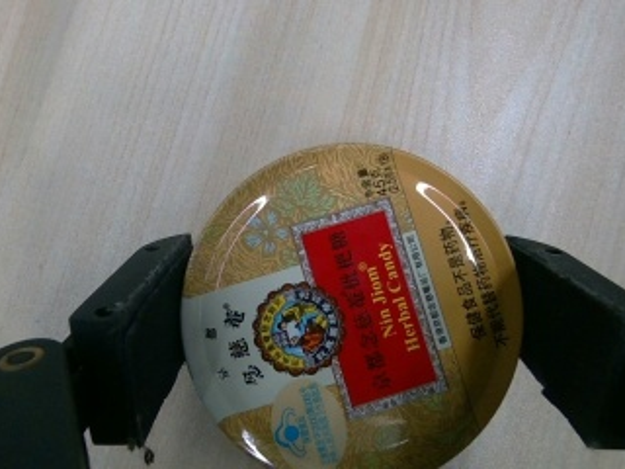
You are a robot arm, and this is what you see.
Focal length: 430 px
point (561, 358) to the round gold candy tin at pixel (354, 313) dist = 4 centimetres
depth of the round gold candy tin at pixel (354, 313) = 9 centimetres
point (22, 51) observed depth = 11 centimetres
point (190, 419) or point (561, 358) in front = Point (561, 358)
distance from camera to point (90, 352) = 6 centimetres
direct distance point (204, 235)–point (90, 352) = 3 centimetres
